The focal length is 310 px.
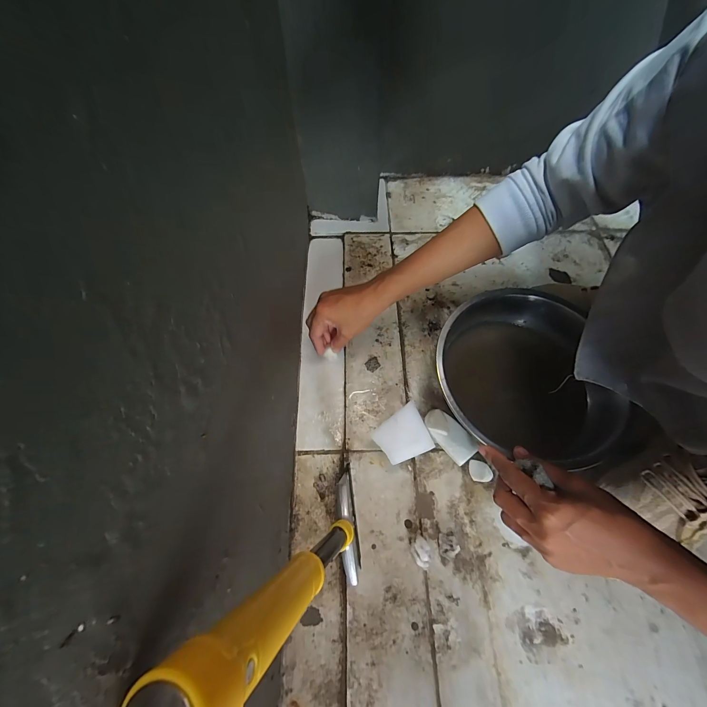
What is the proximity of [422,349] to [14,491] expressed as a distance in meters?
0.449

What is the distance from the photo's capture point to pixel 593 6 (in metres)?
0.440

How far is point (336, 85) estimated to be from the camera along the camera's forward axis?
423 mm

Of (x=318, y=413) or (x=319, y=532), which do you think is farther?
(x=318, y=413)

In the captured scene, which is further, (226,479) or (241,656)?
(226,479)

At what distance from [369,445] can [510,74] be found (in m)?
0.639

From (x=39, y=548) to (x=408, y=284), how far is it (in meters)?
0.371

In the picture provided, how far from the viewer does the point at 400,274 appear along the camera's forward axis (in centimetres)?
38.7

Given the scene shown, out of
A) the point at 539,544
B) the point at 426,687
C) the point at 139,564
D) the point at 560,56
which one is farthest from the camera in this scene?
the point at 560,56

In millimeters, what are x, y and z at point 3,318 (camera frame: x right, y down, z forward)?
(-83, -8, 73)

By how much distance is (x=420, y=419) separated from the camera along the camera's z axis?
40.5 cm

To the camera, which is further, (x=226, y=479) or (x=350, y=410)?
(x=350, y=410)

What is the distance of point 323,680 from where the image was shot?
321 millimetres

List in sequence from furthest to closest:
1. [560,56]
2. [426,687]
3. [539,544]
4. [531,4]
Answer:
[560,56], [531,4], [426,687], [539,544]

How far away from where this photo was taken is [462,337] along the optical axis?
0.473m

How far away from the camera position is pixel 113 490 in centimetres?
10.7

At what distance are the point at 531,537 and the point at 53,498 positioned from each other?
33.3 cm

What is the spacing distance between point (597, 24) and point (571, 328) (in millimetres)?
467

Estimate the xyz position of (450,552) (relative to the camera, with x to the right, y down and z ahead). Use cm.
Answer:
(11.2, 22.9, 35.5)

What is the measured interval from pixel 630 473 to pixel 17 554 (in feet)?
1.650

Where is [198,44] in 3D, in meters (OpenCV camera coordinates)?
(-0.158, -0.314, 0.313)

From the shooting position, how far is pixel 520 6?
43.0cm

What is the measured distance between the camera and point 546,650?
0.321m
